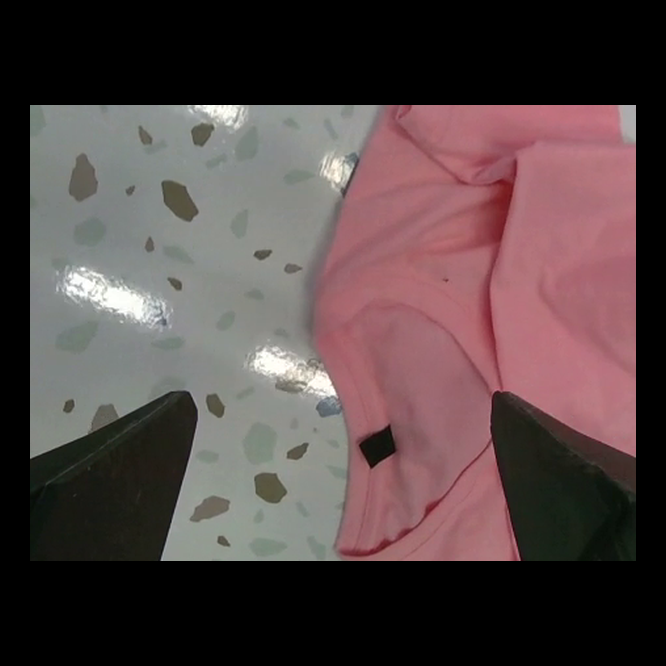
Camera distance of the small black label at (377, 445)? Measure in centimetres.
29.0

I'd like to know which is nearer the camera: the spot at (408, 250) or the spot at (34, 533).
spot at (34, 533)

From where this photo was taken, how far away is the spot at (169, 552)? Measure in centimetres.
29.3

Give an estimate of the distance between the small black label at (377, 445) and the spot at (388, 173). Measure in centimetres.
14.9

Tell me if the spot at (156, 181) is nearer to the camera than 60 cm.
yes

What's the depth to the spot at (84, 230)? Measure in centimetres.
24.5

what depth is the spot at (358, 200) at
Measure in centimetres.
25.8

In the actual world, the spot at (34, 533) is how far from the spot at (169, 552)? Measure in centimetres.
23.6

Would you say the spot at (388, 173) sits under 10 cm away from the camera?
no

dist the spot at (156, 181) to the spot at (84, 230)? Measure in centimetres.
4.0

